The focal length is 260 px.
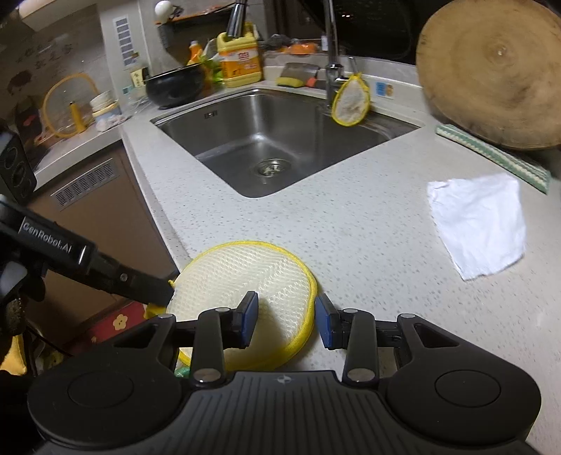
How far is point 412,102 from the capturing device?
1.661 ft

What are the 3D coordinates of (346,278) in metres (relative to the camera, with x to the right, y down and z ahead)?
(0.048, 0.032, 0.197)

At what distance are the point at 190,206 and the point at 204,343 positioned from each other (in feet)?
0.80

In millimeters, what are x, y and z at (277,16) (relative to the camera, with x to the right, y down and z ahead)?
(-32, -916, 798)

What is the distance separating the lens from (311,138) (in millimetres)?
704

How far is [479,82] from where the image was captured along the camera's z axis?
313 mm

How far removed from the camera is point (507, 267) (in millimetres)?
178

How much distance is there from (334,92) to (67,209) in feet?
3.17

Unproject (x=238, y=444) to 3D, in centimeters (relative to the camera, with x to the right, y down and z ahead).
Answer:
(-0.8, 3.7, 3.6)

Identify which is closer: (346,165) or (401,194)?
(401,194)

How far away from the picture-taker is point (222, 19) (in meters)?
0.75

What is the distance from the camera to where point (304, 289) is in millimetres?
157

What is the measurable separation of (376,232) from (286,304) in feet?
0.40

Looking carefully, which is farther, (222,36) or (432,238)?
(222,36)

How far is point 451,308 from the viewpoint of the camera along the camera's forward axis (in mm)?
163

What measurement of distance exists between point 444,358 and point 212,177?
332 millimetres

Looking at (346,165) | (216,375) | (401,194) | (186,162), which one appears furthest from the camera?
(186,162)

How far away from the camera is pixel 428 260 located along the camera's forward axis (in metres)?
0.20

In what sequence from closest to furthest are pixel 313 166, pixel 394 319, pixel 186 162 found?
pixel 394 319 → pixel 186 162 → pixel 313 166

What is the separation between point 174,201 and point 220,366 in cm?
28.2

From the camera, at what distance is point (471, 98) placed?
1.116ft

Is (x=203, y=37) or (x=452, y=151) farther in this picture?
(x=203, y=37)

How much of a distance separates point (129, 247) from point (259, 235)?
96.6 cm
